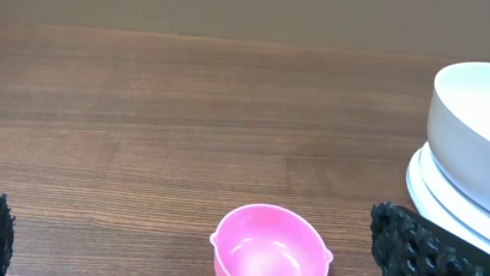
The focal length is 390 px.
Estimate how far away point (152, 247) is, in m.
0.279
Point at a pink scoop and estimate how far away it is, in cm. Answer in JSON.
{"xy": [274, 257], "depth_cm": 27.6}
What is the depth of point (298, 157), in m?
0.377
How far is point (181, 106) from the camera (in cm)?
43.8
